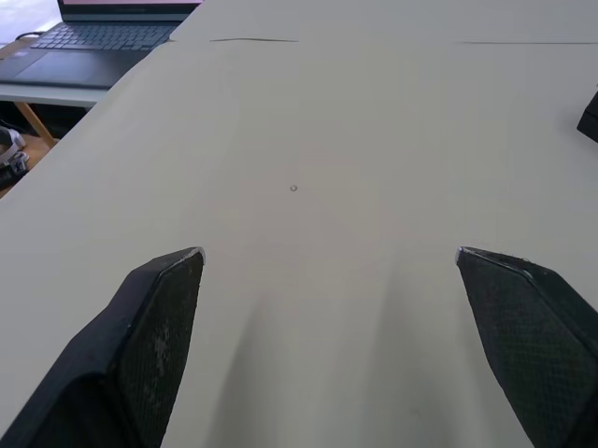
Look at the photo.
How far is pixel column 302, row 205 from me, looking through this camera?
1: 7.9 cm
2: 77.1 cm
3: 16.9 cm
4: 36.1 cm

3: 16.9 cm

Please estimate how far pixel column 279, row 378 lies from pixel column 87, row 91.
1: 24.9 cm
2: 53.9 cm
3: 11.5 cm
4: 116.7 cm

2: 53.9 cm

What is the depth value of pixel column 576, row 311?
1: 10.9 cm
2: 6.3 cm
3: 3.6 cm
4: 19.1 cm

2: 6.3 cm

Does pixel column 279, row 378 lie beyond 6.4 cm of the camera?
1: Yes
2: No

1: Yes

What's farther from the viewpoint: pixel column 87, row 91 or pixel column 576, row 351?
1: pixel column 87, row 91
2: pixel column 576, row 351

1: pixel column 87, row 91

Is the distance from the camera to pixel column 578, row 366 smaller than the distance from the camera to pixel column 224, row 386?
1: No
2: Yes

2: Yes

